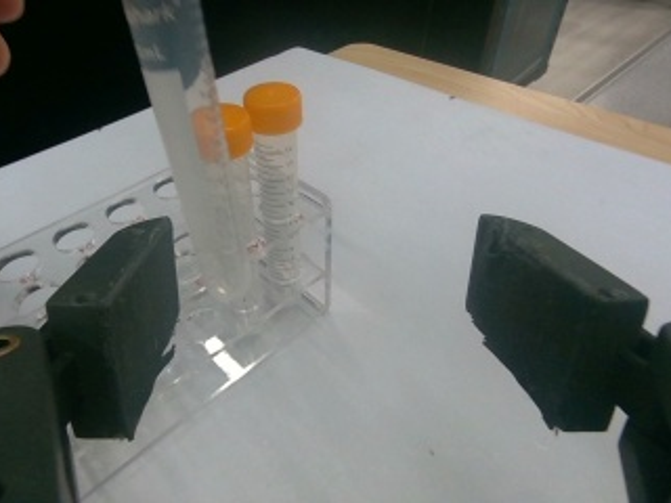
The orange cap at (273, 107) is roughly 0.019 meters across.
